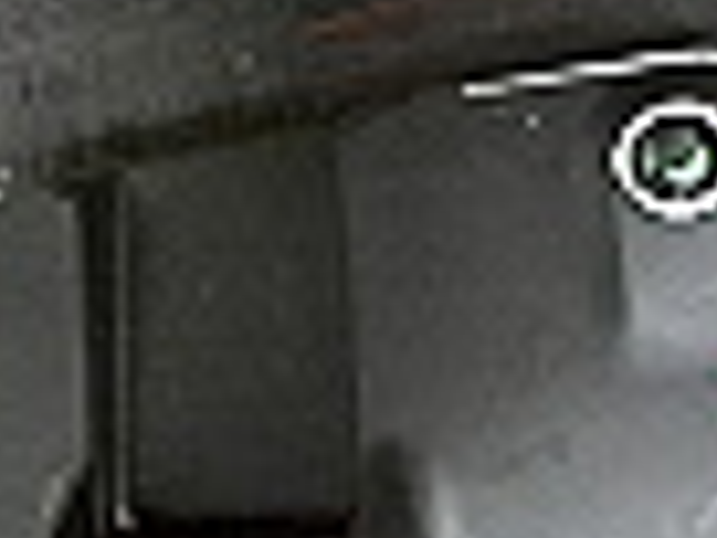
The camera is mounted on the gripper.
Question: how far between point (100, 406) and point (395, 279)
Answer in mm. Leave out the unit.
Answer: 224

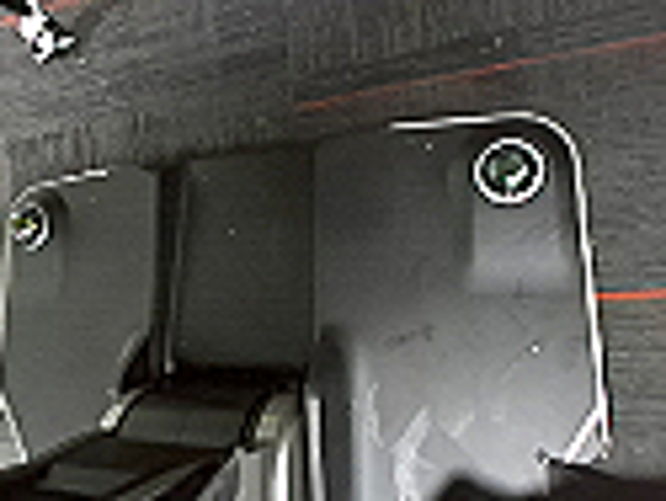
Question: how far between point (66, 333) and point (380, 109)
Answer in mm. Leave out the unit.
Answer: 539

